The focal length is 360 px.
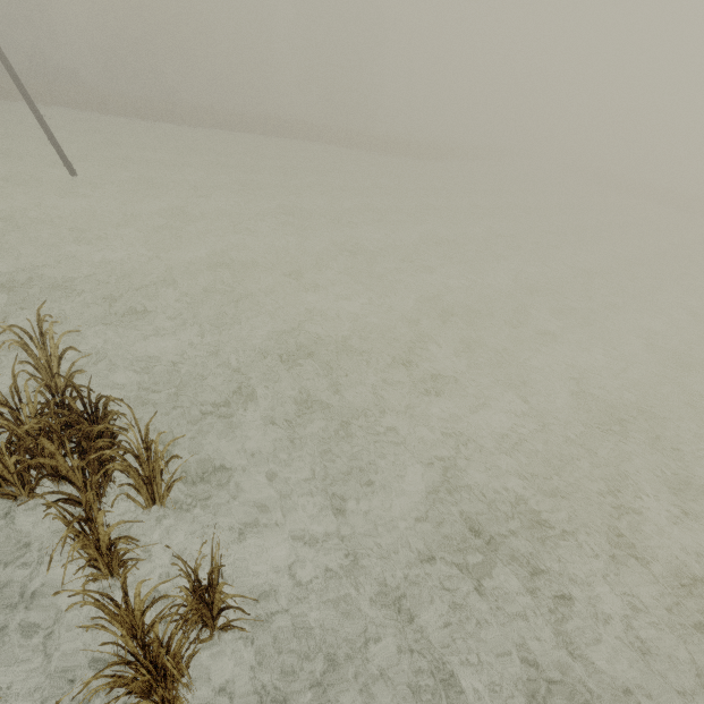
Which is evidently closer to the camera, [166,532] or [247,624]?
[247,624]

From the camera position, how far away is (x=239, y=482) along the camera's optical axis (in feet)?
18.7

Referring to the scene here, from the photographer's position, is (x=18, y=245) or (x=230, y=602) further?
(x=18, y=245)

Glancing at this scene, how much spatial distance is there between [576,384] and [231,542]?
923 centimetres

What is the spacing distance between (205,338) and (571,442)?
28.2ft

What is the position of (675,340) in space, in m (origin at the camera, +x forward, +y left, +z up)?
(13.31, -11.86, 0.41)

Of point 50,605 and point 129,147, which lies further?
point 129,147

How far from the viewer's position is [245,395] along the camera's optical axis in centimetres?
733

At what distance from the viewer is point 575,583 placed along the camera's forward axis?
526cm

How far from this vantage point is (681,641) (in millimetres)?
4849

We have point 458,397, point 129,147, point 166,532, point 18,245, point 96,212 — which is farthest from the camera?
point 129,147

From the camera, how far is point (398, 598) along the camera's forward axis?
4701mm

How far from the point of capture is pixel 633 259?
21.9 metres

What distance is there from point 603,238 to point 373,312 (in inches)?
901

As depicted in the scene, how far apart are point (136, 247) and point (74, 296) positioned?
146 inches

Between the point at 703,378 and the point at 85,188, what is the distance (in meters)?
25.1

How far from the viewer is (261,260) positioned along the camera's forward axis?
43.2 feet

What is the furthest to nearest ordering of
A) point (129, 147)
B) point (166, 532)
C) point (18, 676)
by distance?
1. point (129, 147)
2. point (166, 532)
3. point (18, 676)

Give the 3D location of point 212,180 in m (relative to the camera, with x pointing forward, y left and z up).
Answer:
(21.34, 8.18, 10.03)

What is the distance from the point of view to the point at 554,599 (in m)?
5.03
